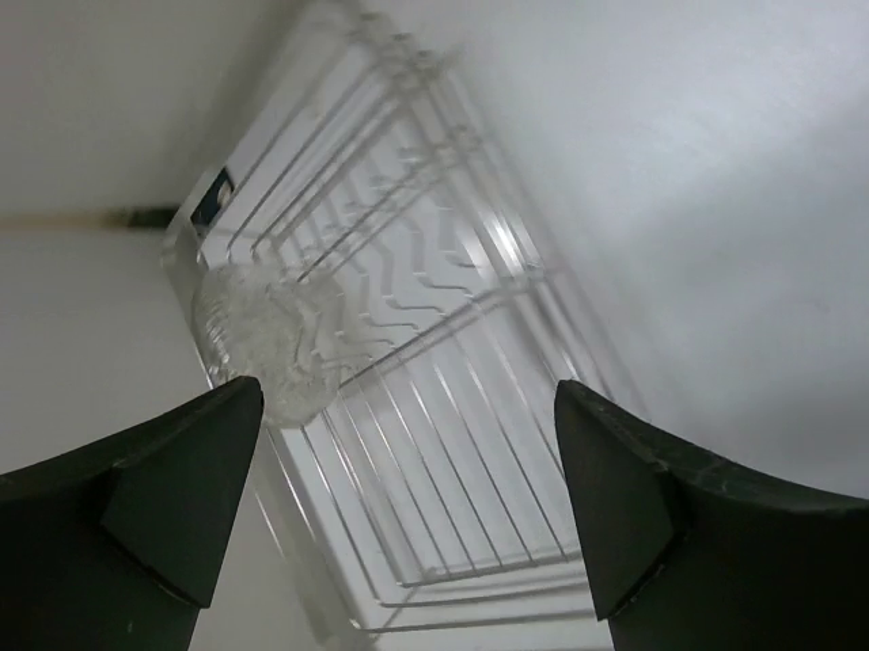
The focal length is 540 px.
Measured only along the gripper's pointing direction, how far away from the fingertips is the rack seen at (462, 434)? Roughly 13.3 centimeters ahead of the tips.
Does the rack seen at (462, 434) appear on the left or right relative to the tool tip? It's right for the rack seen at (462, 434).
